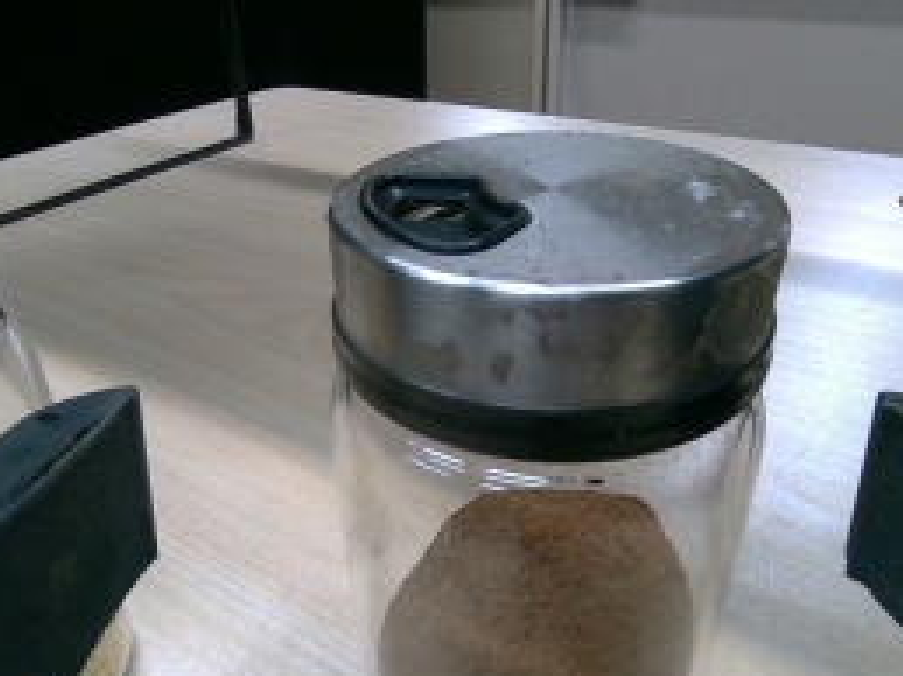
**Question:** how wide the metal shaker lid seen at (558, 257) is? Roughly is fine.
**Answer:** 5 cm.

